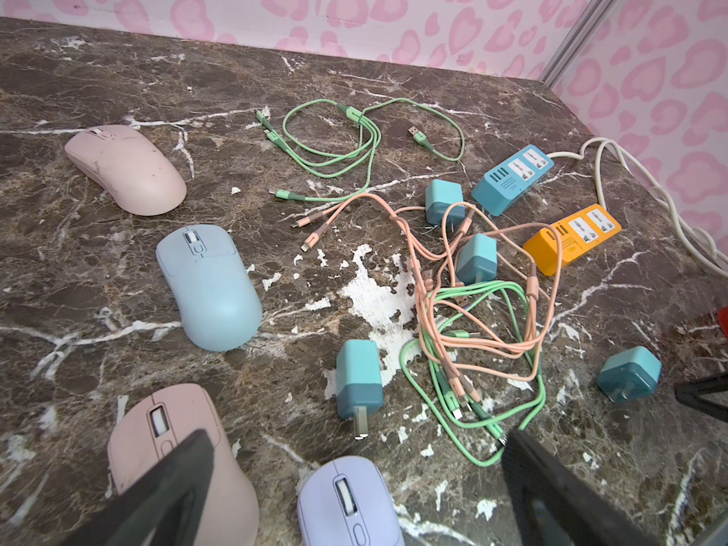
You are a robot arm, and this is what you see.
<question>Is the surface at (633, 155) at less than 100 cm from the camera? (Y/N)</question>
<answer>Y</answer>
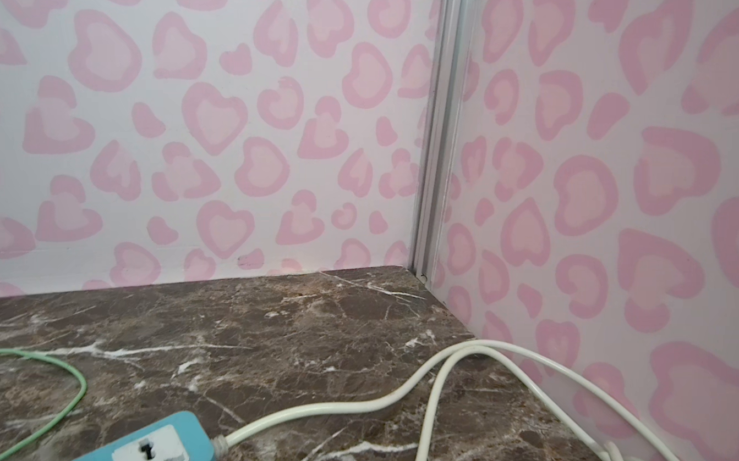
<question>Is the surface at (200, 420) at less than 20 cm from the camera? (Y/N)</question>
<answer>N</answer>
